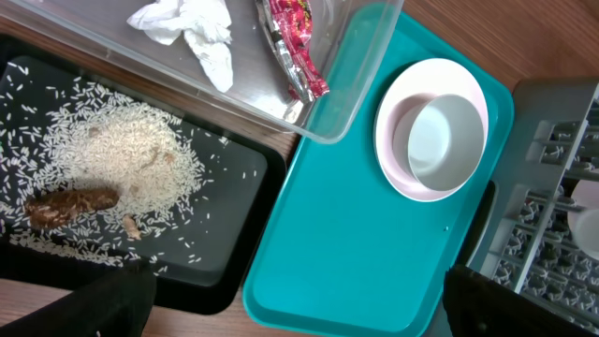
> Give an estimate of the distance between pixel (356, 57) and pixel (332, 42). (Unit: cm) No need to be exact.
I'd say 5 cm.
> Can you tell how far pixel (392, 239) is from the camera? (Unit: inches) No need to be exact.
That's 17 in.
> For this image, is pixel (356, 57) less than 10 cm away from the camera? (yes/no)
no
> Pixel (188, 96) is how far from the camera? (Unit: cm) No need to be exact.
31 cm.
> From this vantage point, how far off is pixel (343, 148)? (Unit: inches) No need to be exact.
That's 15 in.
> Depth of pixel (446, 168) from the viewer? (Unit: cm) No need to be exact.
The depth is 42 cm.
